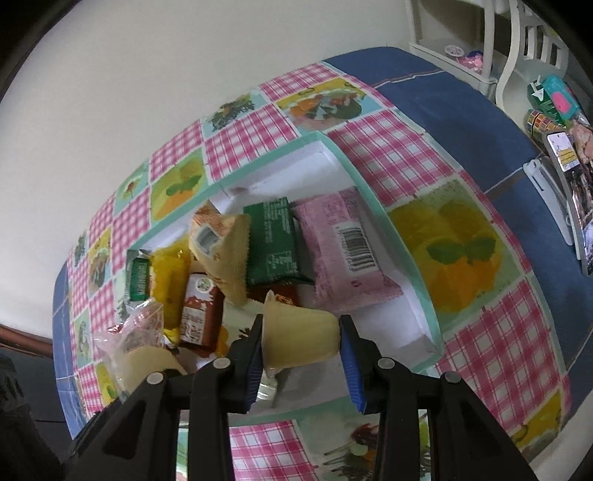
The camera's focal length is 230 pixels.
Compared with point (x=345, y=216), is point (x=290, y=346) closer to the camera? Yes
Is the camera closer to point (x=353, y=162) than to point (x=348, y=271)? No
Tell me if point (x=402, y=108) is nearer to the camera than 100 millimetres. No
